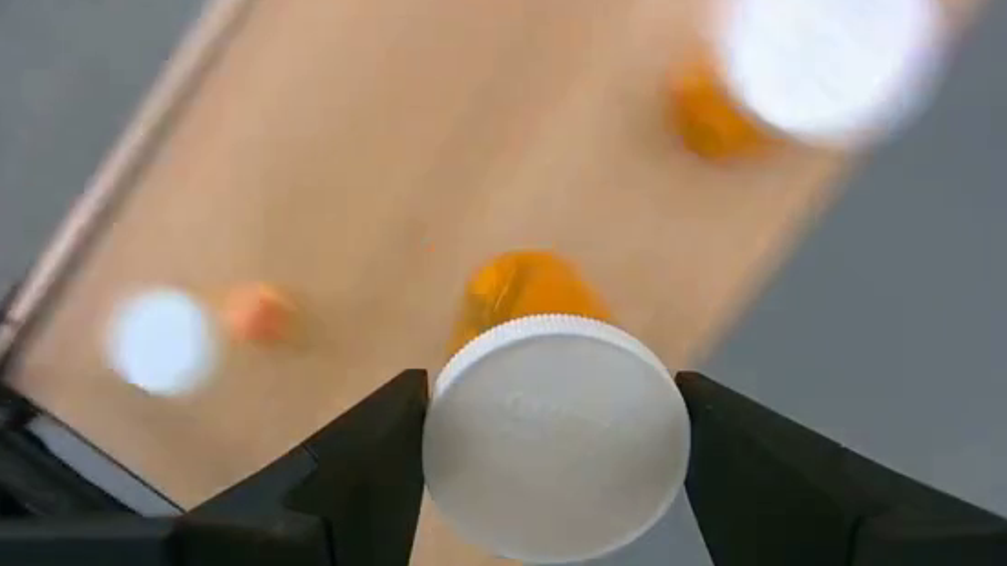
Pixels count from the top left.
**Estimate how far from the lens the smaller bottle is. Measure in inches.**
5.7

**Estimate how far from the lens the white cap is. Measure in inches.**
3.7

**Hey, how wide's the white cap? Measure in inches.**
1.7

